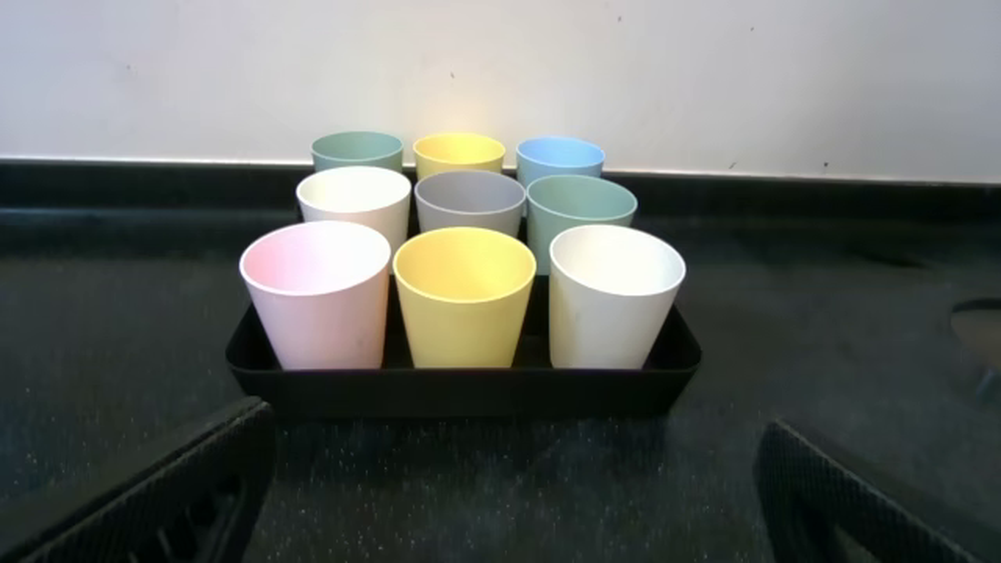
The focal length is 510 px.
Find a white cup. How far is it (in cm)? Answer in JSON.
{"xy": [617, 276], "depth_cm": 31.0}
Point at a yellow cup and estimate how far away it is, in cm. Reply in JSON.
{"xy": [463, 266], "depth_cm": 29.9}
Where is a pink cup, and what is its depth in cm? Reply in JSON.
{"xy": [315, 266], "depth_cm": 29.6}
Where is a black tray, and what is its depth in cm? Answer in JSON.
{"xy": [398, 391], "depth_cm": 27.1}
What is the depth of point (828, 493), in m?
0.07
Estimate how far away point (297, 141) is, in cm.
46.6
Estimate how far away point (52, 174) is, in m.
0.46
